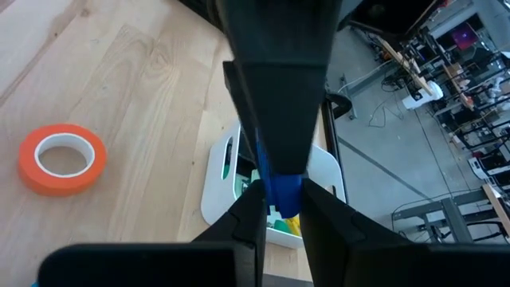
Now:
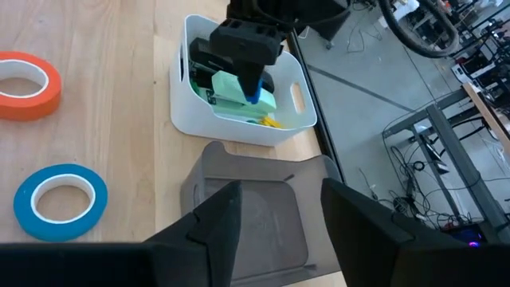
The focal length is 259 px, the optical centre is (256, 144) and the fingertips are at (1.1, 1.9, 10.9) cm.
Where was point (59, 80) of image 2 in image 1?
[103, 156]
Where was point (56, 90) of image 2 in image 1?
[98, 171]
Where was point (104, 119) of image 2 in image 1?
[135, 202]
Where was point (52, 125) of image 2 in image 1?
[82, 204]
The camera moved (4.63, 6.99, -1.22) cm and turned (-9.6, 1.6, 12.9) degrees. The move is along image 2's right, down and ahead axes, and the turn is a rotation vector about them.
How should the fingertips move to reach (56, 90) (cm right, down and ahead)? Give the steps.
In image 1: (98, 171)
Lens distortion: small
With the camera's turn undone = (98, 171) rotated by (9.6, -1.6, -12.9) degrees = (96, 163)
Shift in y = 163 - 90 = 73 px
Pixels from centre = 163 - 144 = 19 px
Depth = (focal length * move down - pixels from centre * move ahead) / shift = (259 * 6.99 - 19 * (-1.22)) / 73 = (1810.41 - (-23.18)) / 73 = 1833.59 / 73 = 25.1 cm
Right of the camera ≈ -19.7 cm
Down from the camera ≈ -5.3 cm
Offset = (right, down, depth) - fingertips = (-19.7, -5.3, 25.1) - (1.1, 1.9, 10.9) = (-20.8, -7.2, 14.2) cm
Between the fingers? no
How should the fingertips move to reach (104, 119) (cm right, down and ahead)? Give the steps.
In image 1: (135, 202)
Lens distortion: small
With the camera's turn undone = (135, 202) rotated by (9.6, -1.6, -12.9) degrees = (141, 184)
Shift in y = 184 - 119 = 65 px
Pixels from centre = 184 - 144 = 40 px
Depth = (focal length * move down - pixels from centre * move ahead) / shift = (259 * 6.99 - 40 * (-1.22)) / 65 = (1810.41 - (-48.8)) / 65 = 1859.21 / 65 = 28.6 cm
Right of the camera = (x - centre x) * depth / focal length = (104 - 256) * 28.6 / 259 = -16.8 cm
Down from the camera = (y - centre y) * depth / focal length = (119 - 144) * 28.6 / 259 = -2.8 cm
Offset = (right, down, depth) - fingertips = (-16.8, -2.8, 28.6) - (1.1, 1.9, 10.9) = (-17.9, -4.7, 17.7) cm
Between the fingers? no
